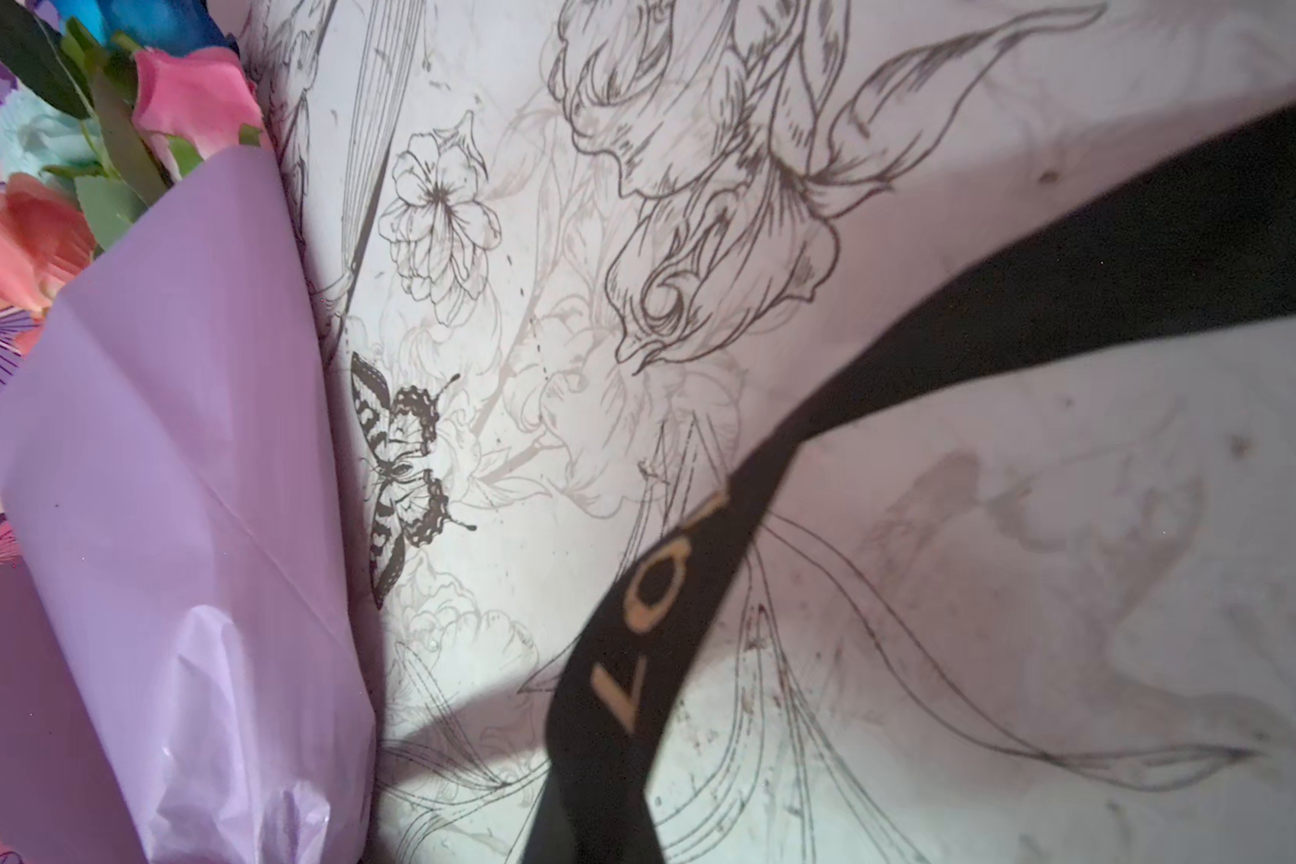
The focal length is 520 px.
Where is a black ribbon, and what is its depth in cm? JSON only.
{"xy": [1103, 259], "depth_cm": 7.7}
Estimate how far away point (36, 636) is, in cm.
19.1
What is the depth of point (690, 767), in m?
0.120
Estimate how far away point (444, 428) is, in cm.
17.1
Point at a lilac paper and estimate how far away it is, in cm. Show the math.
Location: (155, 437)
Edges: (29, 568), (338, 521)
Size in the image = sqrt((338 - 29)^2 + (568 - 521)^2) = 313 px
Actual size ≈ 11.2 cm
Depth = focal length * actual size / size in the image = 520 * 11.2 / 313 = 18.6 cm
